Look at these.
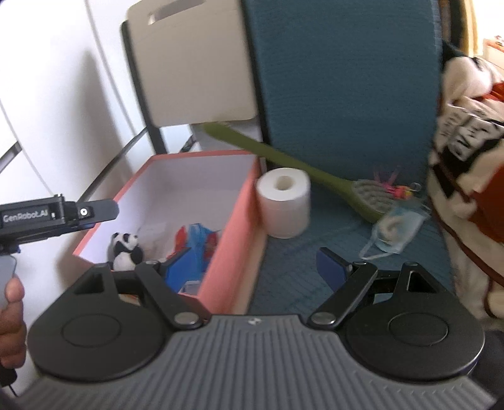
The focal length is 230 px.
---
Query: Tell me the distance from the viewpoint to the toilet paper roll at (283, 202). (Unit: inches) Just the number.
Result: 15.4
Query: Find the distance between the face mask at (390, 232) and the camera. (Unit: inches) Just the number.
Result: 14.9
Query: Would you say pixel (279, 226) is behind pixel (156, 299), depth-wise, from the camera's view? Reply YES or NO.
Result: YES
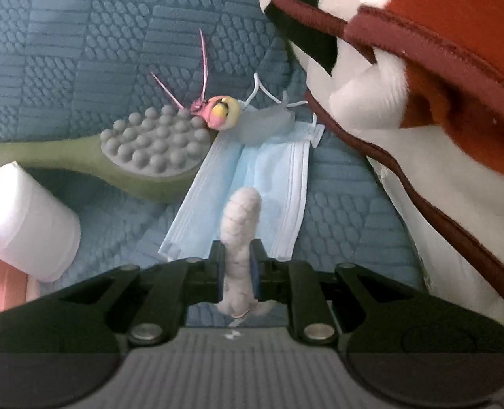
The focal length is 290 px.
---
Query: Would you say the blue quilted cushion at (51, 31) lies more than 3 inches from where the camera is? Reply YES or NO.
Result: YES
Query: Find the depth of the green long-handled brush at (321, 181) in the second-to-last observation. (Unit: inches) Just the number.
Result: 17.7
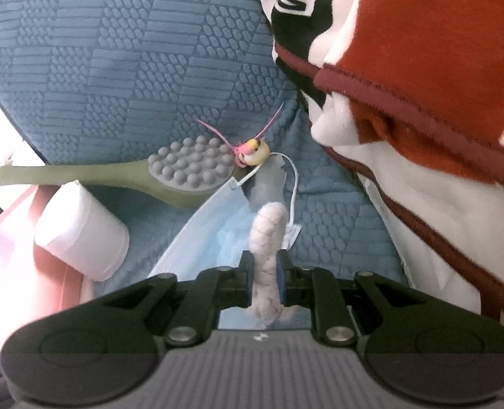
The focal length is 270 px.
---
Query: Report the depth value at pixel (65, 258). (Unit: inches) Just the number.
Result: 10.5
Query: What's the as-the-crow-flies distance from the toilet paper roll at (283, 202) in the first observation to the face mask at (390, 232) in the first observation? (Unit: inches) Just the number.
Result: 8.3
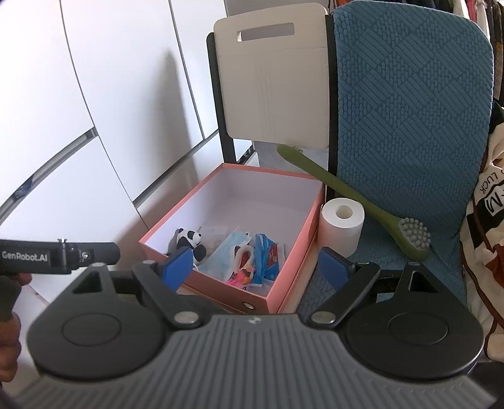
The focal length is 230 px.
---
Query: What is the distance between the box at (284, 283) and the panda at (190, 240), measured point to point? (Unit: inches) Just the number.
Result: 10.0
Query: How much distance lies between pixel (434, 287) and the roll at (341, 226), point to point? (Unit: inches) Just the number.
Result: 15.0
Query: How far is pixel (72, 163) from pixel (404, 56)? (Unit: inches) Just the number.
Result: 28.8
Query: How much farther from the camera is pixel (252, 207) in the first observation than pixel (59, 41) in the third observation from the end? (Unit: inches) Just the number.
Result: 9.4
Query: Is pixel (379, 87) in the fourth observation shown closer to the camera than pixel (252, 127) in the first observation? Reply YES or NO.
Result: YES
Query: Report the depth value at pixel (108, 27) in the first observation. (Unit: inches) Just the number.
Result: 19.0
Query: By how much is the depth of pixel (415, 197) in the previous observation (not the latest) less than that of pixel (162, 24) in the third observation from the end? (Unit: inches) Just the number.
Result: 3.4
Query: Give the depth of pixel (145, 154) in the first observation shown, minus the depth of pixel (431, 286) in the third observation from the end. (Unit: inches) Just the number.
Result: 24.1
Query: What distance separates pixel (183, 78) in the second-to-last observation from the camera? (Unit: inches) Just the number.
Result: 11.0
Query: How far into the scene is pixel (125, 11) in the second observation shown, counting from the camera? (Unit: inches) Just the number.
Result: 7.7
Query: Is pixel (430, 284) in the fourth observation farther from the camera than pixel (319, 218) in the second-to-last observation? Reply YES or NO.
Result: NO
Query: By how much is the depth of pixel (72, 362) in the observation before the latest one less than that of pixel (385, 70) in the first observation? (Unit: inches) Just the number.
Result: 11.4
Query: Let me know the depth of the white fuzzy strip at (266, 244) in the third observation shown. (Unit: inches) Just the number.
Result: 5.6
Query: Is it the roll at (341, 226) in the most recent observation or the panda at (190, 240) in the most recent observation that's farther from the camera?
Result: panda
